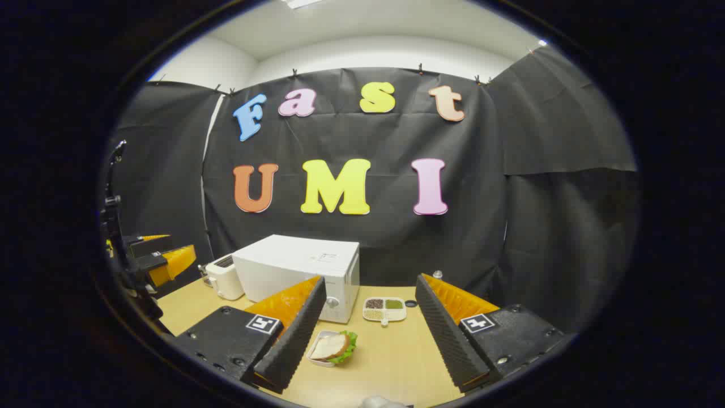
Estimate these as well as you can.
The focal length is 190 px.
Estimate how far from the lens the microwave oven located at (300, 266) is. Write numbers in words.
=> Fifty centimetres.
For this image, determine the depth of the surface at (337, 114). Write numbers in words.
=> Eighty-five centimetres.
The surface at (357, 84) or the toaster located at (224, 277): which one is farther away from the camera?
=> The surface at (357, 84).
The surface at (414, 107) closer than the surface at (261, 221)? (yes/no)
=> Yes.
